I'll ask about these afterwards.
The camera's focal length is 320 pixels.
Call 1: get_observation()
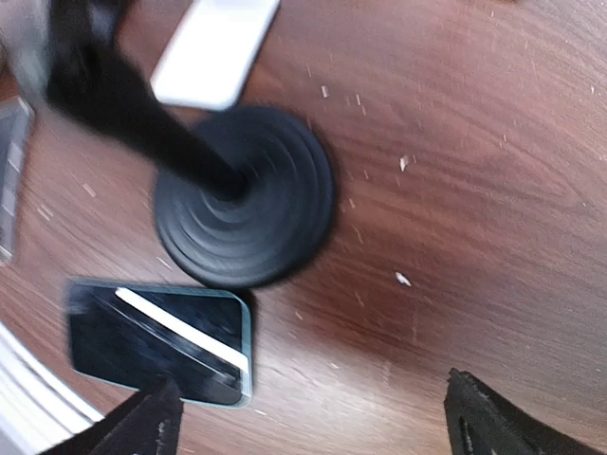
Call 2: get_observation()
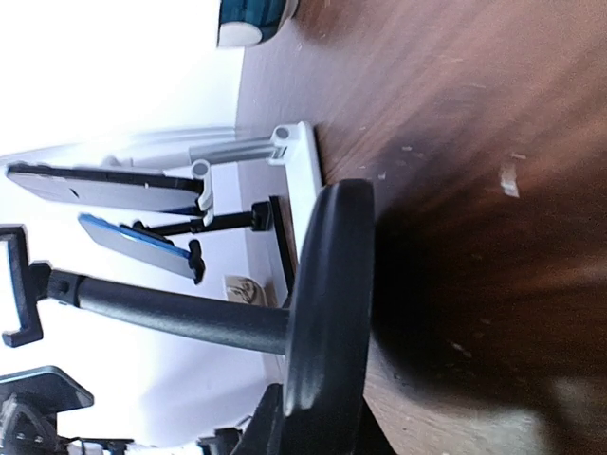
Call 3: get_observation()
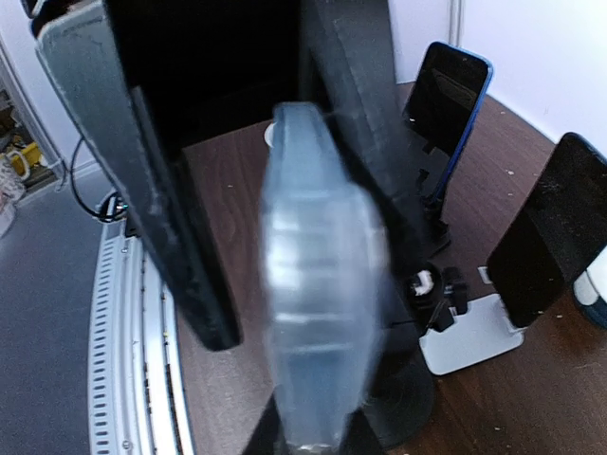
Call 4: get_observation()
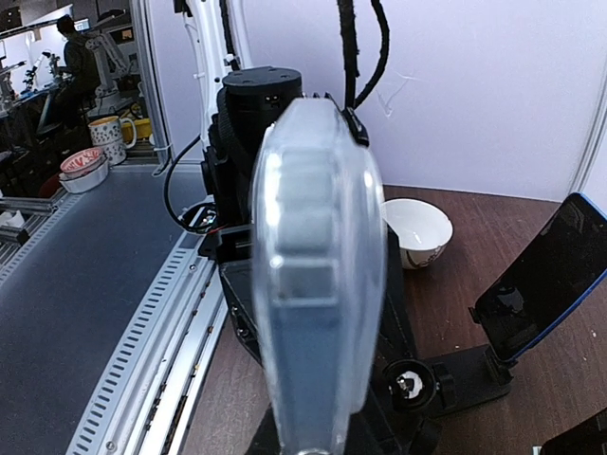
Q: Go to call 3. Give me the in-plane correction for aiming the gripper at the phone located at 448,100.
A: 12.0 centimetres right and 8.8 centimetres up, then it's aligned.
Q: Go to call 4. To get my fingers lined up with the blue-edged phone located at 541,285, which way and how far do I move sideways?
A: 18.6 centimetres right.
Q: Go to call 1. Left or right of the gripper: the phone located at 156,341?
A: My answer: left.
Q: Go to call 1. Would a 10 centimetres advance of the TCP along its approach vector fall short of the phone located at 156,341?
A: no
